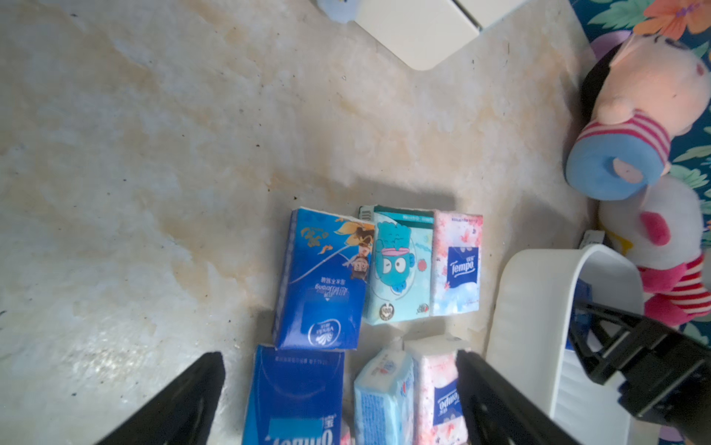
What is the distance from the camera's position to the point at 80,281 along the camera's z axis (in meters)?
0.119

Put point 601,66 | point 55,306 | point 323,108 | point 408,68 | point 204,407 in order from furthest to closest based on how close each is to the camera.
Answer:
point 601,66, point 408,68, point 323,108, point 55,306, point 204,407

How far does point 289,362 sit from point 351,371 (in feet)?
0.227

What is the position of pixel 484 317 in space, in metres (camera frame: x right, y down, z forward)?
(0.140, 0.088, 0.250)

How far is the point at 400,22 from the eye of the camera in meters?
0.166

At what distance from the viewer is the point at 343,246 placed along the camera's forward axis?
0.147m

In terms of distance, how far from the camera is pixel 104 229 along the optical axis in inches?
4.84

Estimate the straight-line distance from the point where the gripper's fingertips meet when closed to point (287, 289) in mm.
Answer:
56

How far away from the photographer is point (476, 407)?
0.279 feet

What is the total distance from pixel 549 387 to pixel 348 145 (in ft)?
0.754

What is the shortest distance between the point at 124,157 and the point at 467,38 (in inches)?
8.30

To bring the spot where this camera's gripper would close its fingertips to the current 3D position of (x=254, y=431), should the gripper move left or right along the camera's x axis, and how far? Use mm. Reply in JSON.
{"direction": "left", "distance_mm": 44}

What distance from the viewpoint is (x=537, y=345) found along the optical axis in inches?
8.07

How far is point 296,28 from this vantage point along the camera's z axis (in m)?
0.163

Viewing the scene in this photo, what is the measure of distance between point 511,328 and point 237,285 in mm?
239

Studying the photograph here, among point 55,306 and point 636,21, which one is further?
point 636,21

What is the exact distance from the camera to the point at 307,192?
0.168m

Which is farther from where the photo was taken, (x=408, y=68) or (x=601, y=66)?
(x=601, y=66)

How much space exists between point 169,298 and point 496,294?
284 millimetres

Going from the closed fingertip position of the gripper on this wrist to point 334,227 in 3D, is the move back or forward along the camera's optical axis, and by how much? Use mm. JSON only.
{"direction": "forward", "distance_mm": 49}

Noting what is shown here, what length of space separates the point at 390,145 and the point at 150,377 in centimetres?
20.5

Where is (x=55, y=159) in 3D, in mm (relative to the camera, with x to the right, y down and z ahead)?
(-135, -28, 115)

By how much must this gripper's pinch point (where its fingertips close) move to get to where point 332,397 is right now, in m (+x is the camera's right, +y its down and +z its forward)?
(-0.007, 0.038, 0.040)

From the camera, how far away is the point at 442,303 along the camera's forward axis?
186mm

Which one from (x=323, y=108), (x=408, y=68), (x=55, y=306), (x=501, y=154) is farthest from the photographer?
(x=501, y=154)

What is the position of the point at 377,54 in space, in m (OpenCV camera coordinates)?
(0.025, -0.122, 0.191)

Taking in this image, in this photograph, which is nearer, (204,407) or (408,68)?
(204,407)
